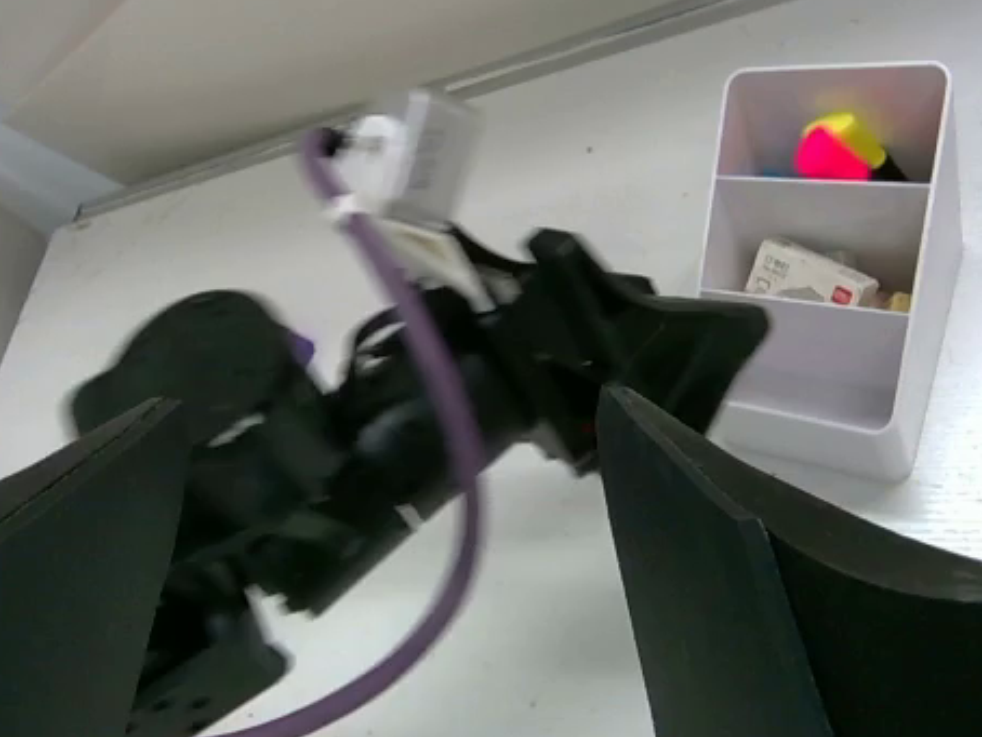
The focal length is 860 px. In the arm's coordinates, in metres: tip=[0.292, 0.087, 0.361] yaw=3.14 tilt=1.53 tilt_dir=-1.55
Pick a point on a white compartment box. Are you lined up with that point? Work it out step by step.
White compartment box: pixel (833, 390)
Going straight down, the gripper lands at: (808, 735)
Offset right in the picture ≈ 0.058 m
Offset up in the picture ≈ 0.155 m
Picture right, in the arm's axes = (cos(yaw), sin(yaw)) = (cos(3.14), sin(3.14)) = (-1.000, 0.002)
Picture up, in the arm's axes = (-sin(yaw), cos(yaw)) = (-0.002, -1.000)
Move = offset right · picture right + offset up · picture up = 0.058 · (-1.000, 0.002) + 0.155 · (-0.002, -1.000) = (-0.058, -0.155) m
Target = tip + move = (0.292, 0.087) + (-0.058, -0.155) = (0.234, -0.068) m
Length of the move = √((-0.058)² + (-0.155)²) = 0.165 m
Lined up (within 0.02 m)? 0.165 ≥ 0.02, so no
